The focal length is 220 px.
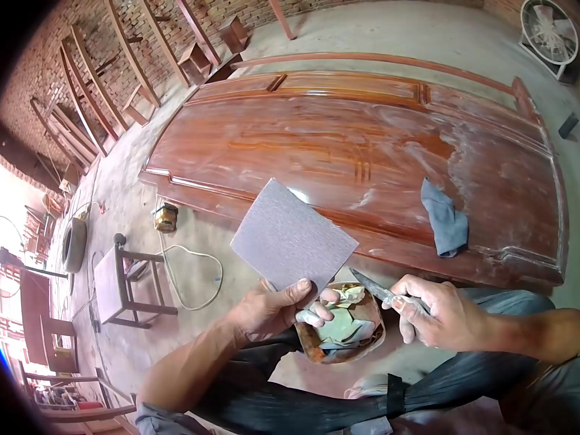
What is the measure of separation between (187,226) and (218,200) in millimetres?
445

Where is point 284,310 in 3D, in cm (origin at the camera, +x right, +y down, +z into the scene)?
(-1.0, 13.0, 29.2)

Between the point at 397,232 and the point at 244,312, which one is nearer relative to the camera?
the point at 244,312

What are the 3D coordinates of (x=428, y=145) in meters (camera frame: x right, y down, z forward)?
(0.376, -0.205, 0.508)

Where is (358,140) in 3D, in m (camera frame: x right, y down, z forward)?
(0.186, -0.217, 0.575)

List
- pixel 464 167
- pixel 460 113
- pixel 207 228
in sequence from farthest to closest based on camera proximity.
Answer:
1. pixel 207 228
2. pixel 460 113
3. pixel 464 167

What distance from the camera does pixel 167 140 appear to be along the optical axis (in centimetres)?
88.8

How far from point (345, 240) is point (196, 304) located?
830 mm

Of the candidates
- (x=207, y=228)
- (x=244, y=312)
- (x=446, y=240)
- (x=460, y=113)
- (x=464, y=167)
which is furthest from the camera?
(x=207, y=228)

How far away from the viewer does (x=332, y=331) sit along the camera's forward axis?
56.7 cm

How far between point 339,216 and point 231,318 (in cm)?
36.7

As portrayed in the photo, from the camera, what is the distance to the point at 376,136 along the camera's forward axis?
0.562 m

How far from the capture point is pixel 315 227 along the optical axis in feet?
0.871

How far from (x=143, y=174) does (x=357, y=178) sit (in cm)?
95.8

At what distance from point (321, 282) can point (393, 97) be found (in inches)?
26.65

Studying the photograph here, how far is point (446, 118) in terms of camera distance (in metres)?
0.519

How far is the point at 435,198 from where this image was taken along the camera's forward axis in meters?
0.426

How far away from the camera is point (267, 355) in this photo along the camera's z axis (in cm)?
42.7

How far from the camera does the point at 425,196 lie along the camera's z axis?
44.7 centimetres

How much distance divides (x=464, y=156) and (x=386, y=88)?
14.57 inches

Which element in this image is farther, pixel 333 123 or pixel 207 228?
pixel 207 228

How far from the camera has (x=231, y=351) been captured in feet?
0.876

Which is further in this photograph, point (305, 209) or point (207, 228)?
point (207, 228)
